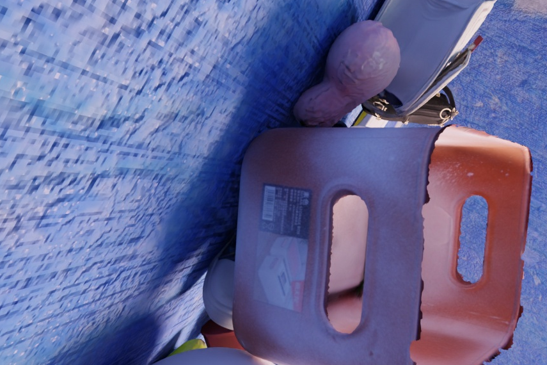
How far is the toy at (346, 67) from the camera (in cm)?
48.2
